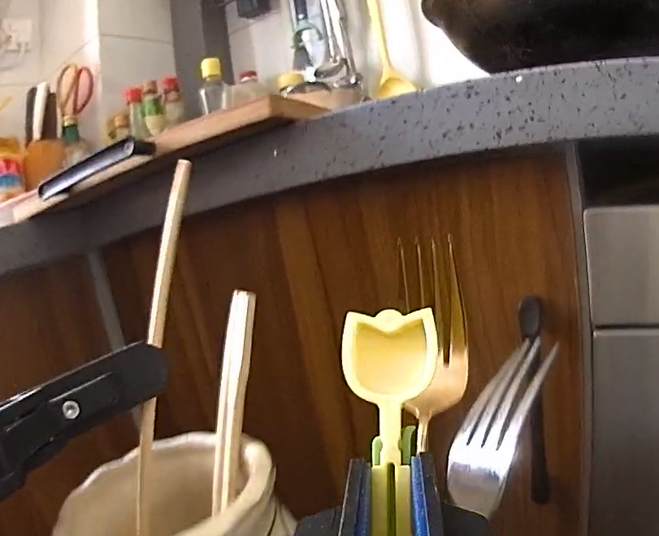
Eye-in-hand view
Farther one, the yellow plastic tulip-shaped spoon at <388, 355> or the point at <358, 451>?
Answer:
point at <358, 451>
what's the gap in depth from the point at <444, 394> to the point at <270, 127>
Use mm. A rough figure will do.
Answer:
177
Depth reading at the point at <275, 83> in mm? A rough figure will do.
Answer:
1010
Hey, which is nearer the camera, the point at <93, 163> or the point at <140, 495>?
Answer:
point at <140, 495>
How far from the camera would you say the point at <326, 300> is in mm? A rough figure will do.
Answer:
380
how far is it the yellow plastic tulip-shaped spoon at <388, 355> to the point at <358, 451>
Use mm. A rough figure will do.
Answer:
285
What is the true 3D distance from the point at <326, 300> to the point at <93, 163> in mm? A rough figure will do.
Answer:
209
